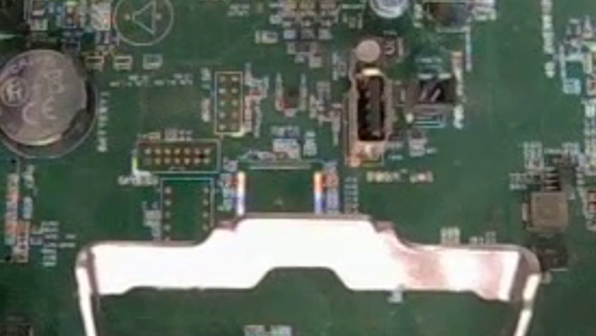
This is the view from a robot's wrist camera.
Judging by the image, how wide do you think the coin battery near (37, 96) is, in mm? About 21 mm across.
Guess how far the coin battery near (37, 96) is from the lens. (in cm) Looks like 17.3 cm.
